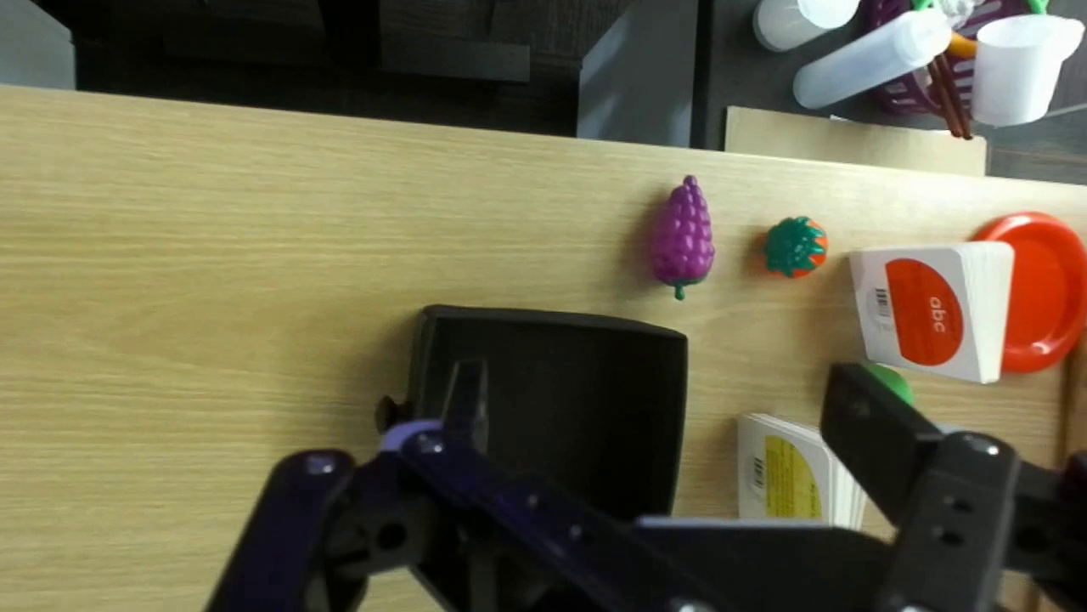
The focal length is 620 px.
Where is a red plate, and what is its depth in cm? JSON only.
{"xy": [1044, 290], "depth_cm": 54.5}
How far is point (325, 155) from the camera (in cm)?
40.1
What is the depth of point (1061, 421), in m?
0.564
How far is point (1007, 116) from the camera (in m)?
0.634
